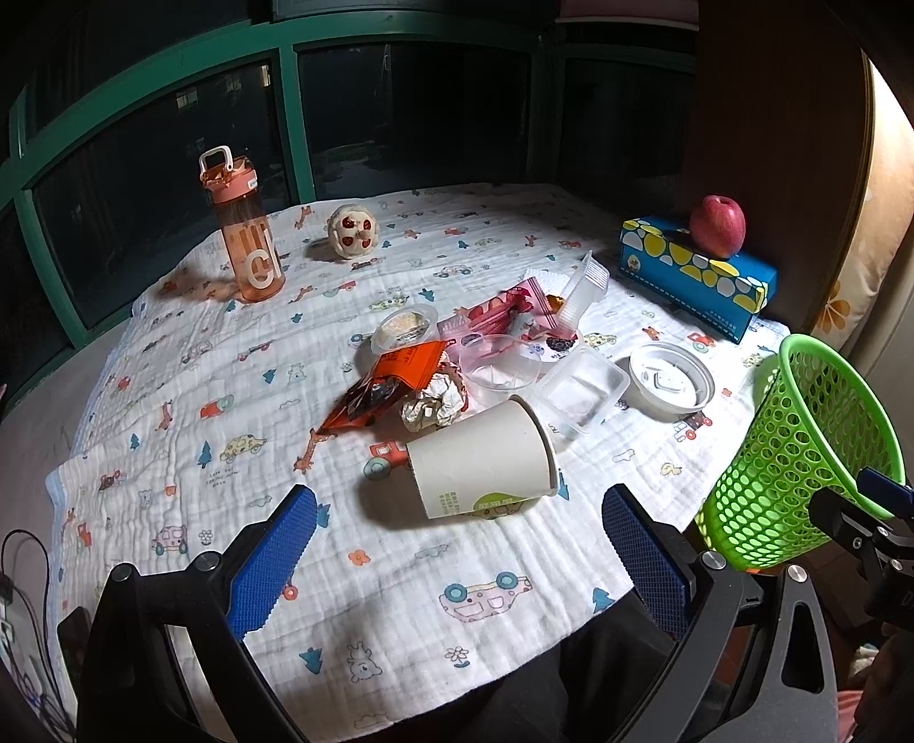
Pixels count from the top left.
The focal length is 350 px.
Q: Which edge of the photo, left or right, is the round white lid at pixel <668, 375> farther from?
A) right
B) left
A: B
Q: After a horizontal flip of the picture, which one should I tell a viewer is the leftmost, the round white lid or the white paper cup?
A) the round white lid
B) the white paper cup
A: A
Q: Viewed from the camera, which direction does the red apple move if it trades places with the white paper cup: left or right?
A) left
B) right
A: A
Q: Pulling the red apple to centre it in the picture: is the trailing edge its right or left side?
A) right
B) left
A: A
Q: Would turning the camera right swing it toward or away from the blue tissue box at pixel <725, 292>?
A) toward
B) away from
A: A
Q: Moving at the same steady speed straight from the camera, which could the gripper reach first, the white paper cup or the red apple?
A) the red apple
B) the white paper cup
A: B
